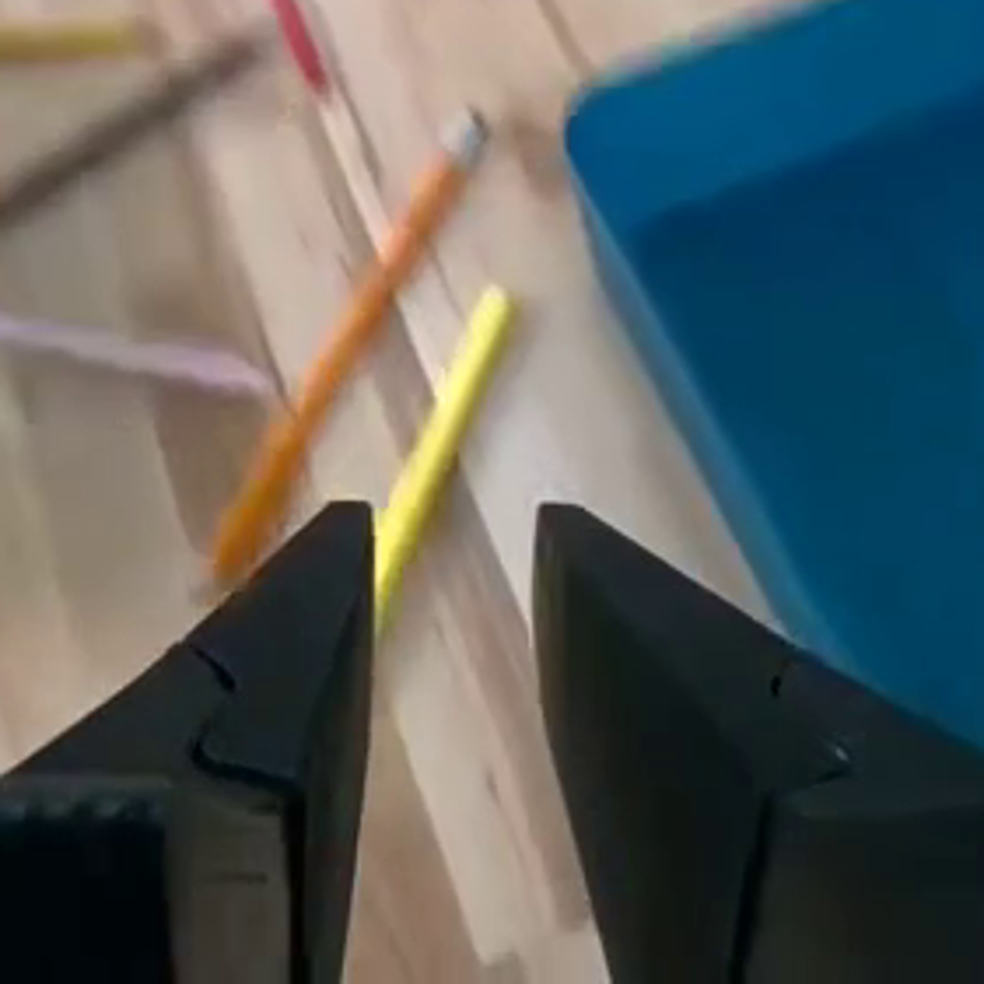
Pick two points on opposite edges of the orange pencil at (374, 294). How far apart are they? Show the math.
Real span ≈ 17.9 cm
Edges: (219, 581), (472, 113)
Apparent span = √((472 - 219)² + (581 - 113)²) = 532 px
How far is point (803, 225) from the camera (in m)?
0.357
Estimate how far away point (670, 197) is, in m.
0.362
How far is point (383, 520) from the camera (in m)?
0.342
